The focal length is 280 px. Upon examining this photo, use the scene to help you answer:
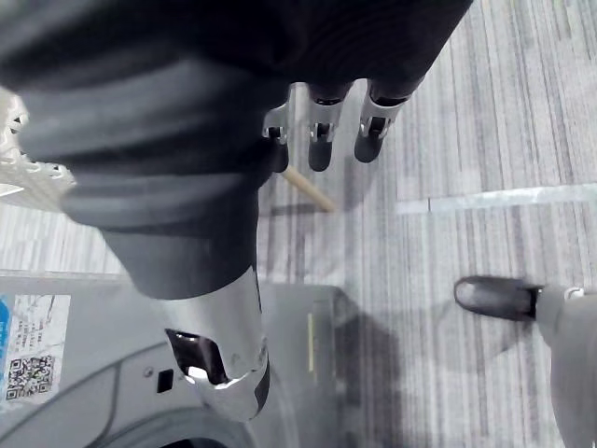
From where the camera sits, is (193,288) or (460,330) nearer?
(193,288)

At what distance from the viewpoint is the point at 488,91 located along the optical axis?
0.556 metres

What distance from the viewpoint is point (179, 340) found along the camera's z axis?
0.098 metres

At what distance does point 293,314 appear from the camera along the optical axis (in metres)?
0.435

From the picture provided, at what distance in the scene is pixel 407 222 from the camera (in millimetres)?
582

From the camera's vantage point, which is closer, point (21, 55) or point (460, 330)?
point (21, 55)

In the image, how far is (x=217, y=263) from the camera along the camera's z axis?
0.079 m

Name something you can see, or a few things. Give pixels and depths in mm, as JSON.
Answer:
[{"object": "chair leg", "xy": [306, 189], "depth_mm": 560}]

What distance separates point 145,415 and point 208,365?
6.98 inches

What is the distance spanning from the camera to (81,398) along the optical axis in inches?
7.12

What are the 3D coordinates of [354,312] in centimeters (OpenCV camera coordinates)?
(13.8, 16.4, 60.0)

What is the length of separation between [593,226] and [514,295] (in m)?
0.170

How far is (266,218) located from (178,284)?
0.665 meters

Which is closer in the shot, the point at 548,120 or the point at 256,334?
the point at 256,334

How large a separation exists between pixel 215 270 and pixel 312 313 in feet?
1.478

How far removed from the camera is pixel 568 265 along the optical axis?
458 mm

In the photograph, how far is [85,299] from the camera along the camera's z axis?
188 millimetres

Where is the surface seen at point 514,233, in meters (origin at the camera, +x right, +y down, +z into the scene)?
(0.398, -0.002, 0.500)
